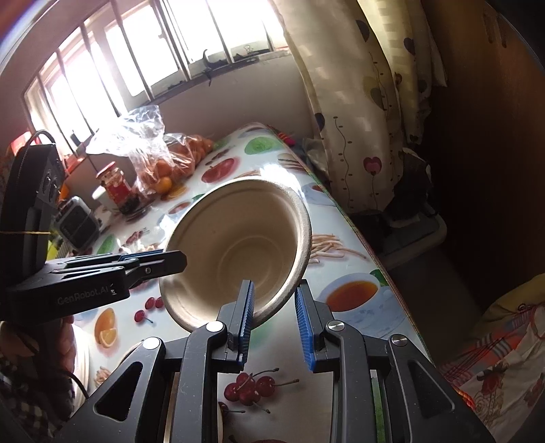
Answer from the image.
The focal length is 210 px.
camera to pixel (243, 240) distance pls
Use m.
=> 0.197 metres
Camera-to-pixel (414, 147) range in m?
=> 0.629 metres
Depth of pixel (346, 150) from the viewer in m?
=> 0.413 metres
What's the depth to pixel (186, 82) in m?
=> 0.501 metres
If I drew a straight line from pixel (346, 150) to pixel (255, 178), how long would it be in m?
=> 0.323 metres
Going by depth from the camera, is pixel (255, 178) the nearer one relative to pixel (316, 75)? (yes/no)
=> yes
